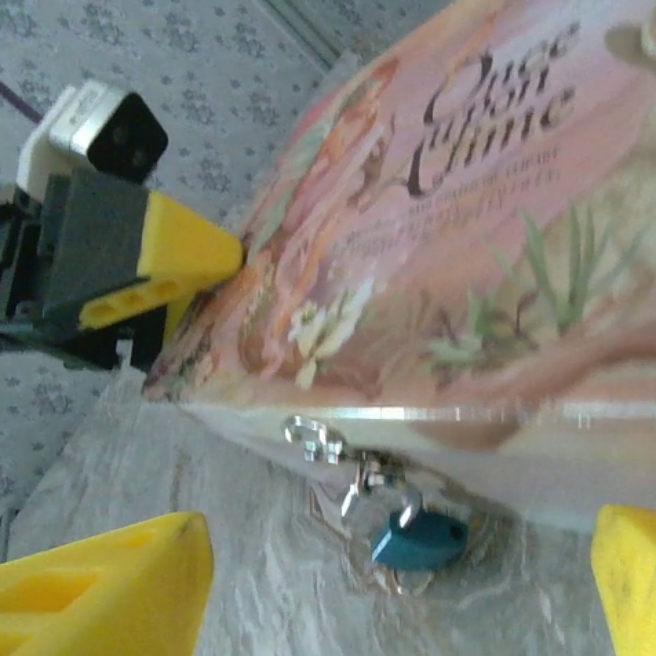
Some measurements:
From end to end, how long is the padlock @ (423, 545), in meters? 0.028
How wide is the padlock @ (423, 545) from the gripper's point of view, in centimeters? 1.9
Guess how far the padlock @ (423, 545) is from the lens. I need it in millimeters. 160
